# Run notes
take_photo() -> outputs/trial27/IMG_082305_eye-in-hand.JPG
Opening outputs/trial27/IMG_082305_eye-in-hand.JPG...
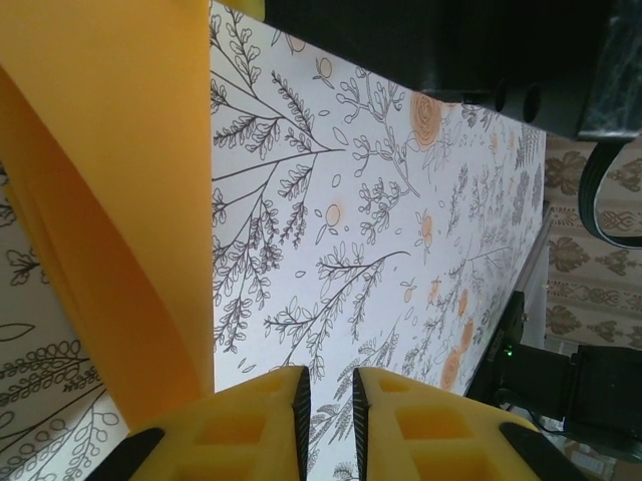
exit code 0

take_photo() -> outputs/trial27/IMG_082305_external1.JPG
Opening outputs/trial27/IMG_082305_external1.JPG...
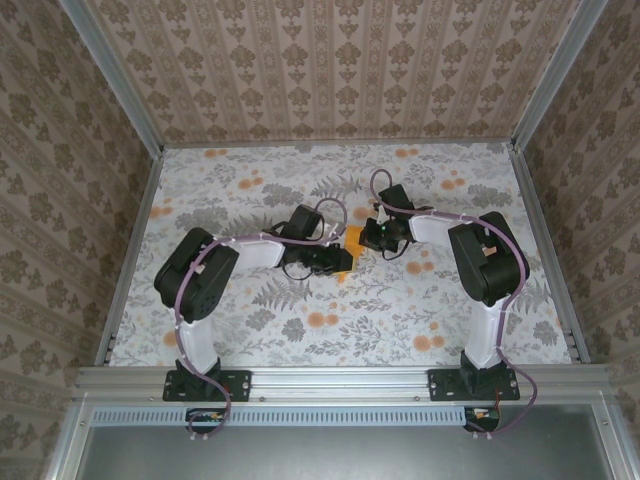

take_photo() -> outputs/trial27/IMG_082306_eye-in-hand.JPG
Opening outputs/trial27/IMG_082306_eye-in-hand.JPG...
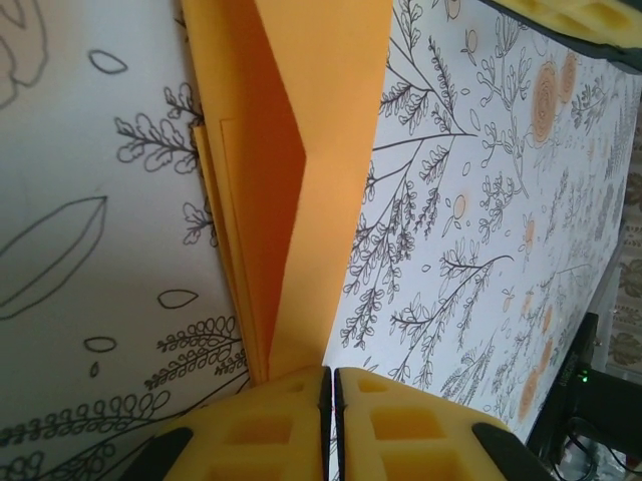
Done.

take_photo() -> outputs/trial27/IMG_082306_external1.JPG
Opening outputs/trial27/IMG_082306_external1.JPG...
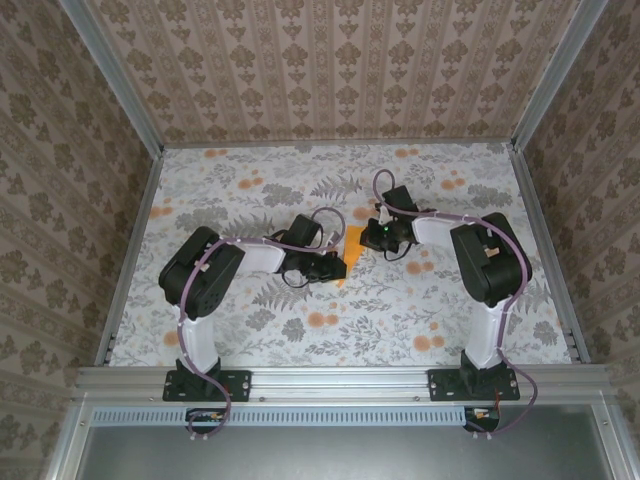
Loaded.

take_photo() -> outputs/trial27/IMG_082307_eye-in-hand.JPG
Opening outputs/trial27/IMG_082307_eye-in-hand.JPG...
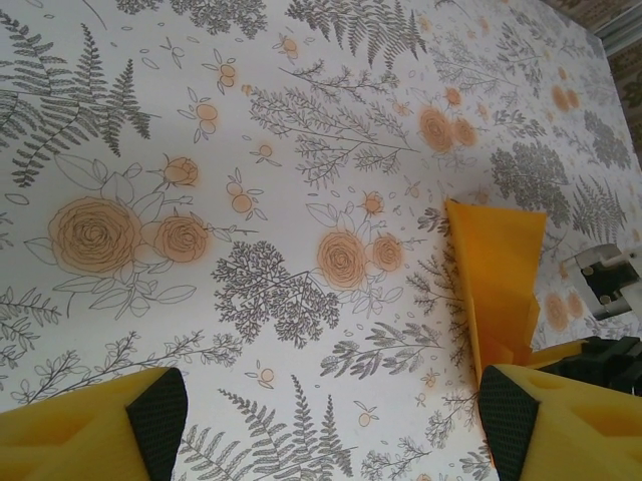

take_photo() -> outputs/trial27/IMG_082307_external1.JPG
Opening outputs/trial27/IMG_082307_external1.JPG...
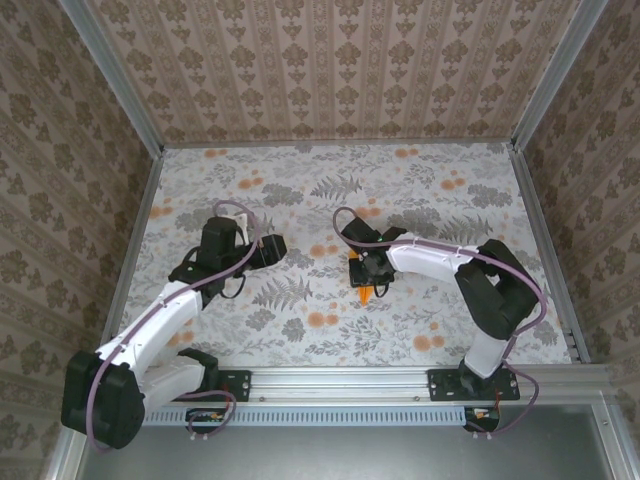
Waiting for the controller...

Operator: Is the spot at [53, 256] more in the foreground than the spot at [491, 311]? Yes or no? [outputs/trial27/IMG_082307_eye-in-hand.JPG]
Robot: yes
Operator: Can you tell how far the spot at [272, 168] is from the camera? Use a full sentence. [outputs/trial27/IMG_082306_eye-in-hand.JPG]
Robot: The photo places the spot at [272, 168] at a depth of 2.6 inches.
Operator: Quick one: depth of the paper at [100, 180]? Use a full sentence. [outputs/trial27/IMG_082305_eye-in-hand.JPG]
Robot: The z-distance from the camera to the paper at [100, 180] is 3.3 inches.
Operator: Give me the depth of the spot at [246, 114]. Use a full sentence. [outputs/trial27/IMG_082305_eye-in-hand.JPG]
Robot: The z-distance from the camera to the spot at [246, 114] is 4.6 inches.
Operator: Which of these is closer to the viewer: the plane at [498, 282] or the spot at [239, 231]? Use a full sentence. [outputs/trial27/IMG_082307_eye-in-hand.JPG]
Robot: Measured from the camera, the closer of the plane at [498, 282] and the spot at [239, 231] is the spot at [239, 231].
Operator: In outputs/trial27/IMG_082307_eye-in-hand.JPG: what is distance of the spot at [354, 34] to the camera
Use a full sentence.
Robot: Seen from the camera, the spot at [354, 34] lies at a depth of 13.1 inches.
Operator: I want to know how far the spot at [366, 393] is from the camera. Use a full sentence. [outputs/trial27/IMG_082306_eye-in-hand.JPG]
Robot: From the lens, the spot at [366, 393] is about 2.9 inches away.
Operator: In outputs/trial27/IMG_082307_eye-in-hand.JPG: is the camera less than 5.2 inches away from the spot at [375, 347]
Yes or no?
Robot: no
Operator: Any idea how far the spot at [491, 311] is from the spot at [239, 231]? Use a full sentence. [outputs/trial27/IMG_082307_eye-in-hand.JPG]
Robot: distance from the spot at [491, 311] to the spot at [239, 231] is roughly 8.5 inches
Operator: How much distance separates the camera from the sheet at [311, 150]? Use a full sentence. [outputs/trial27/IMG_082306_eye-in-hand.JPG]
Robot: Along the camera's viewing axis, the sheet at [311, 150] is 2.6 inches out.
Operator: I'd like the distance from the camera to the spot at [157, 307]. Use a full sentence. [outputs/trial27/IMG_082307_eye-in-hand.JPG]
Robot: The spot at [157, 307] appears at a camera distance of 7.9 inches.
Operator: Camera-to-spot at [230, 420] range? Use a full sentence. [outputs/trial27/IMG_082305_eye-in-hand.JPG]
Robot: Judging by eye, the spot at [230, 420] is 2.8 inches from the camera.
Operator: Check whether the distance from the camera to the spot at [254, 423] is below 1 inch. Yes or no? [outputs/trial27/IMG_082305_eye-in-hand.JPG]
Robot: no
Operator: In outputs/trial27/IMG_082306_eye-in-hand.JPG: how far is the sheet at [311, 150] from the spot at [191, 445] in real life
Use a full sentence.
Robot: The vector from the spot at [191, 445] to the sheet at [311, 150] has a length of 2.0 inches.
